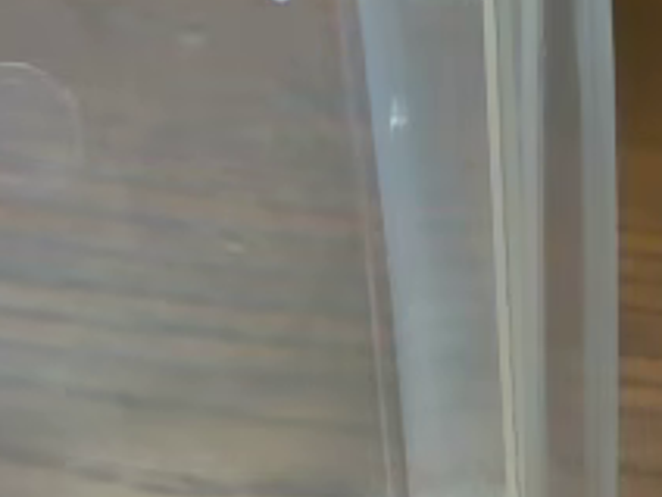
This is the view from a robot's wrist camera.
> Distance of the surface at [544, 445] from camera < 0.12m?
nope
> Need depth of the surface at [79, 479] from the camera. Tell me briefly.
Estimated at 0.212m.
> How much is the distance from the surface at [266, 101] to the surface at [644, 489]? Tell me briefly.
Around 0.108m, point to point.
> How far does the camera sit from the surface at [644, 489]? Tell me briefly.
I'd estimate 0.201m.
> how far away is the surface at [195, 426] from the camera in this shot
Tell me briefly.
I'd estimate 0.207m.
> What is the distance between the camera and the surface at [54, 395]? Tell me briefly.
About 0.210m from the camera.
